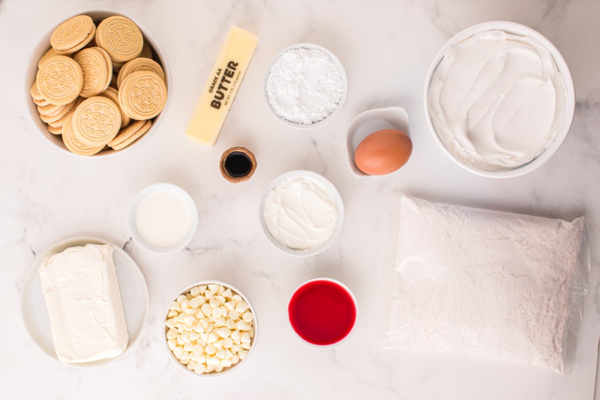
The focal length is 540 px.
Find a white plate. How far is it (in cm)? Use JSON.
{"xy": [125, 286], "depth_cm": 56.6}
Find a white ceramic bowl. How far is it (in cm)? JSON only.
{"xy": [560, 68], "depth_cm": 50.0}
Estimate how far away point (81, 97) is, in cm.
49.7
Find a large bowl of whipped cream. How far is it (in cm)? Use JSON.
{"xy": [500, 99], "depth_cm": 50.6}
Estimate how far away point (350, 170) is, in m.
0.568
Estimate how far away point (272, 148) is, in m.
0.569
